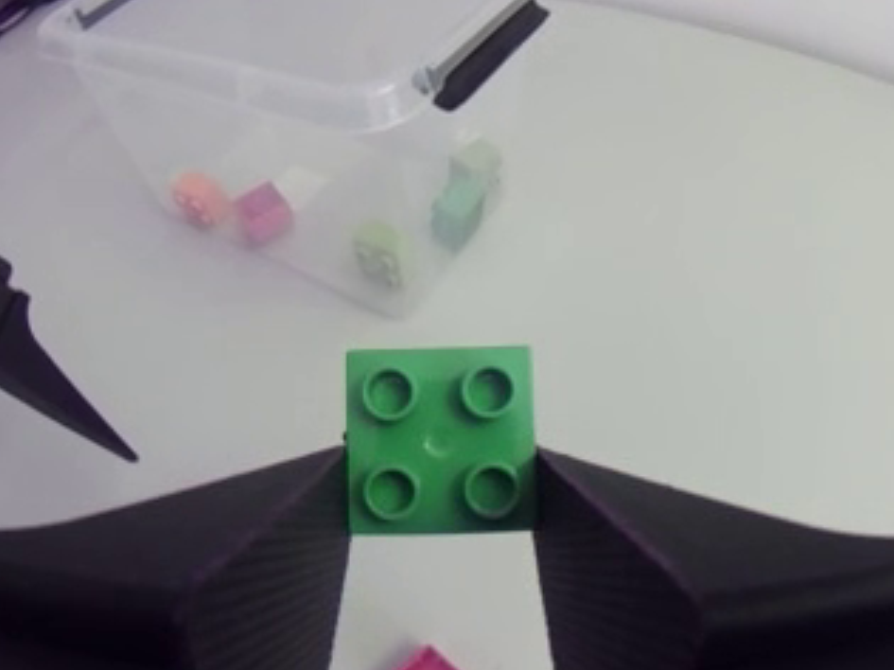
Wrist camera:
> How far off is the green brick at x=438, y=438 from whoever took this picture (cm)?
The green brick at x=438, y=438 has a depth from the camera of 10.8 centimetres.
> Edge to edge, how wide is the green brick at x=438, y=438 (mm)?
The width across the green brick at x=438, y=438 works out to 33 millimetres.
